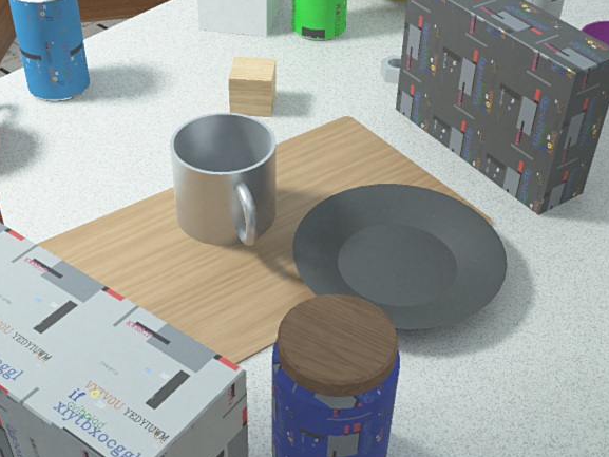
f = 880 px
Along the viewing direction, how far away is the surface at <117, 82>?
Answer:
Looking through the camera, the surface at <117, 82> is about 0.970 meters away.
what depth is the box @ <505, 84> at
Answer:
The box @ <505, 84> is at a depth of 0.789 meters.
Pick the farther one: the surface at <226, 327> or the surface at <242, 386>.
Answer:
Of the surface at <226, 327> and the surface at <242, 386>, the one farther from the camera is the surface at <226, 327>.
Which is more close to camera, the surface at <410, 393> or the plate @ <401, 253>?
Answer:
Between the surface at <410, 393> and the plate @ <401, 253>, the one that comes first in depth is the surface at <410, 393>.
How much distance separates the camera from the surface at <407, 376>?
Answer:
The estimated depth of the surface at <407, 376> from the camera is 0.669 meters.
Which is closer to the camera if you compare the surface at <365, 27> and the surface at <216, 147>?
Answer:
Between the surface at <365, 27> and the surface at <216, 147>, the lens is nearest to the surface at <216, 147>.
